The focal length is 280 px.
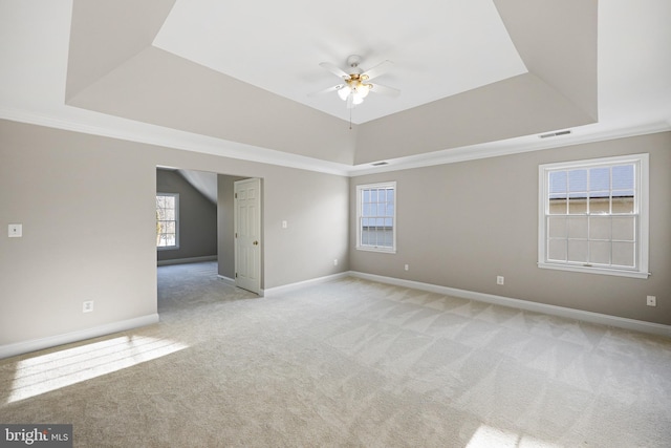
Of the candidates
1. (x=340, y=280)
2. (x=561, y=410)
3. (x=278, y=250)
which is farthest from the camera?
(x=340, y=280)

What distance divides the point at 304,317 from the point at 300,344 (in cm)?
88

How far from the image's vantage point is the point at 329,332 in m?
3.58

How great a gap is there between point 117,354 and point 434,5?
4.47m

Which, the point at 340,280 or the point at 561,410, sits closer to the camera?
the point at 561,410

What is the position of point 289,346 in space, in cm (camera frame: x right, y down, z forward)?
(-51, 138, 318)

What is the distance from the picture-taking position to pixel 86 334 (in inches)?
131

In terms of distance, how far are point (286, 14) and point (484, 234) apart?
14.2 feet

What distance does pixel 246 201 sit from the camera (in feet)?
18.2

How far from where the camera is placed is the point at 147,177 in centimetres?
381

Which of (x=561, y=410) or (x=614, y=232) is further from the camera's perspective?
(x=614, y=232)

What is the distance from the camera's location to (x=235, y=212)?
593 cm

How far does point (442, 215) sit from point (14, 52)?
5603 mm

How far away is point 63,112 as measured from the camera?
9.80 ft

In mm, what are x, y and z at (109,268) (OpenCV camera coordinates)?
(-2823, 550, 3523)

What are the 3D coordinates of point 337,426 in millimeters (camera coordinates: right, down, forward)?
(11, 1408, 1962)

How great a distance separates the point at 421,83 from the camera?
3.43m

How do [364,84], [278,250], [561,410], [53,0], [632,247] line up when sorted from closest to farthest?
[53,0]
[561,410]
[364,84]
[632,247]
[278,250]

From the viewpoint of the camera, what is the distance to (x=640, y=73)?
7.82 ft

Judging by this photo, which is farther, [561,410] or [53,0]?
[561,410]

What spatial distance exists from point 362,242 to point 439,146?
2.95 m

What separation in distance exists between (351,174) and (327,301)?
3180 millimetres

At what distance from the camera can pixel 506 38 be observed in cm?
260
